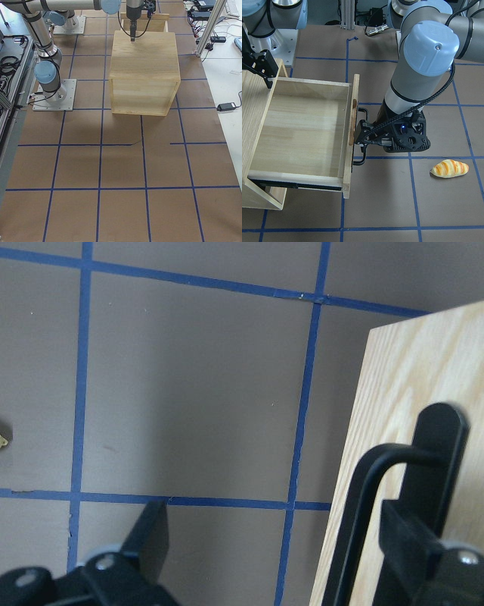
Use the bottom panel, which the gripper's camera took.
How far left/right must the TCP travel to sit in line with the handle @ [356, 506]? Close to 36 millimeters to the right.
